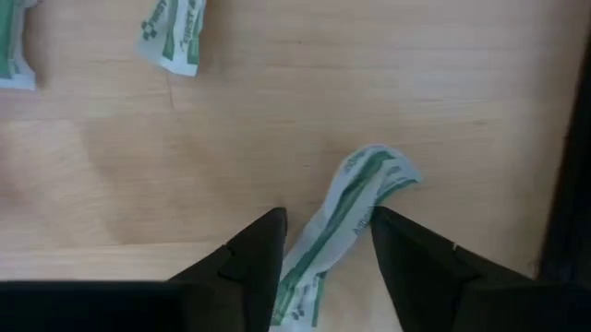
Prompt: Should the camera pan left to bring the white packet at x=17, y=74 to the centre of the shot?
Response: yes

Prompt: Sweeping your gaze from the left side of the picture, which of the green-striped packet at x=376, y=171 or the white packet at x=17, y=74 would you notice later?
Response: the green-striped packet

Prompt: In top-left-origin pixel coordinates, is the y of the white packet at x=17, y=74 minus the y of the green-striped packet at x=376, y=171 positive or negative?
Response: negative

